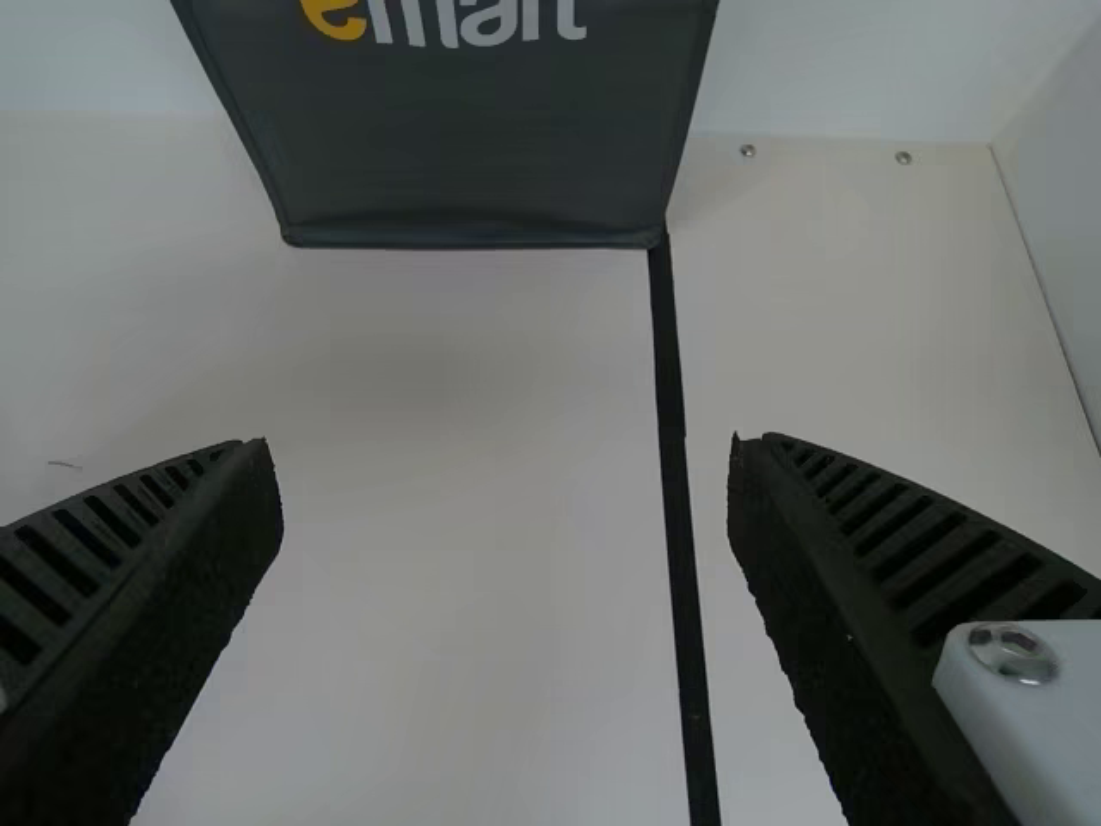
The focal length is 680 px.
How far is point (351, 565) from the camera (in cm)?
42.4
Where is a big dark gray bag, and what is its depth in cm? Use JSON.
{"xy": [399, 121], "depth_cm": 41.6}
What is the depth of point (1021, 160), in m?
0.572
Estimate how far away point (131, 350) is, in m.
0.481
